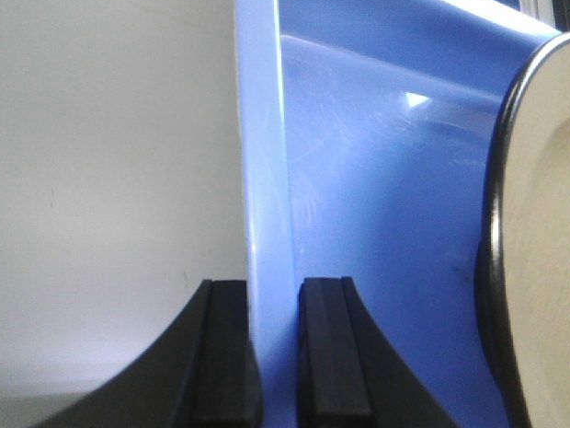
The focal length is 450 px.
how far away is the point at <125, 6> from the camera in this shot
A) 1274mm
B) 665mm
A
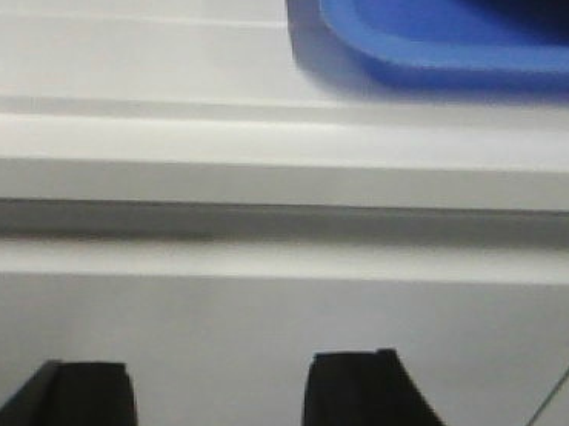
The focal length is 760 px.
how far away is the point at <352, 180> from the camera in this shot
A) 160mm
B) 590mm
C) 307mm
C
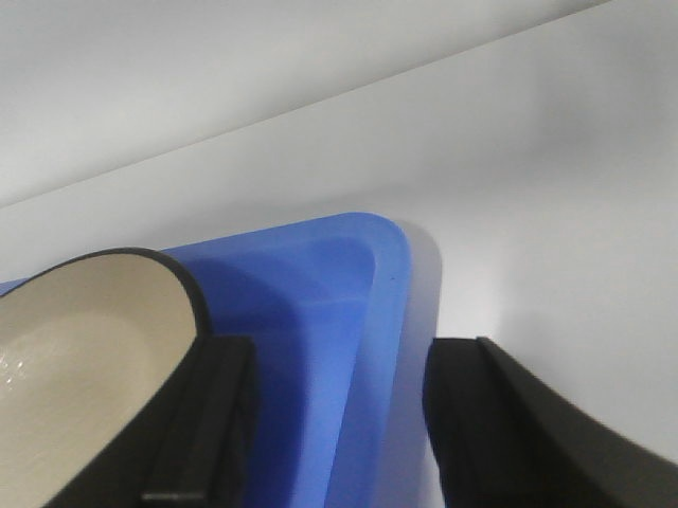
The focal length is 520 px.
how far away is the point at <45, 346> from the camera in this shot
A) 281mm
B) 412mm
A
